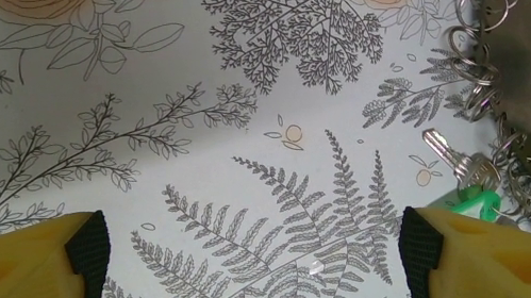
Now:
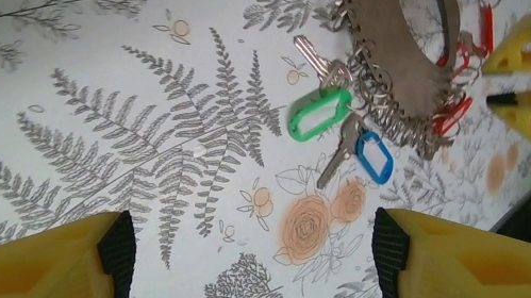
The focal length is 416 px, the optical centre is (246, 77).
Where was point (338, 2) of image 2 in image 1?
[477, 90]
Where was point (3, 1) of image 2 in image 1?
[121, 122]
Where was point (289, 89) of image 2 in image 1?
[420, 192]
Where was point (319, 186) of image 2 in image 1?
out of view
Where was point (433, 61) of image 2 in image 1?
out of view
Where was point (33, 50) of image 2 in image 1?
[146, 168]
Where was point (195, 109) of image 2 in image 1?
[310, 220]
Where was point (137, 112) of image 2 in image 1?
[248, 226]
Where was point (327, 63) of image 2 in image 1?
[465, 158]
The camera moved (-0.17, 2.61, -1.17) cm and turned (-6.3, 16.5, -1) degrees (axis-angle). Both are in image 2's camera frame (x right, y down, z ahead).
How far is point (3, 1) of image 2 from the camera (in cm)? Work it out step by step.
In image 1: (121, 122)
Lens distortion: small
Corrected for the turn = (121, 122) rotated by (6.3, -16.5, 1) degrees = (-26, 75)
Disparity in y = 75 - 1 = 74 px
Pixels from centre = 75 - 77 = -2 px
Depth = (focal length · move down - pixels from centre · move ahead) / disparity = (416 · 2.61 - (-2) · (-1.17)) / 74 = (1085.76 - 2.34) / 74 = 1083.42 / 74 = 14.6 cm
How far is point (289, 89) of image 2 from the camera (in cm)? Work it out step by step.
In image 1: (420, 192)
Lens distortion: small
Corrected for the turn = (420, 192) rotated by (6.3, -16.5, 1) degrees = (287, 139)
Disparity in y = 139 - 89 = 50 px
Pixels from centre = 139 - 77 = 62 px
Depth = (focal length · move down - pixels from centre · move ahead) / disparity = (416 · 2.61 - 62 · (-1.17)) / 50 = (1085.76 - (-72.54)) / 50 = 1158.3 / 50 = 23.2 cm
